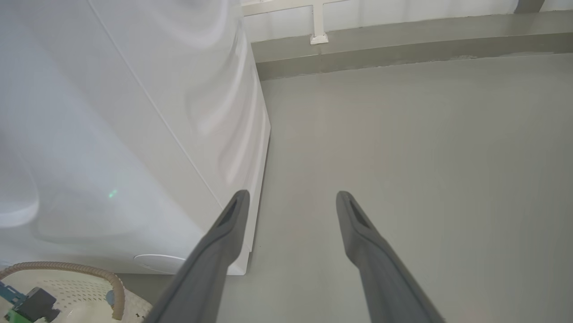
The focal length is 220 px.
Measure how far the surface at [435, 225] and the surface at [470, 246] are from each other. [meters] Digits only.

0.063

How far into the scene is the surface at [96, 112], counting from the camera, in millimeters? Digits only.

139

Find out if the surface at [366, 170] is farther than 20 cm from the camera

Yes

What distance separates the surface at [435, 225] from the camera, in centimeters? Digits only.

42.2

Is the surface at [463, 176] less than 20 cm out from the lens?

No

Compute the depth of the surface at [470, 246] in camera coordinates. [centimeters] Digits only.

38.3

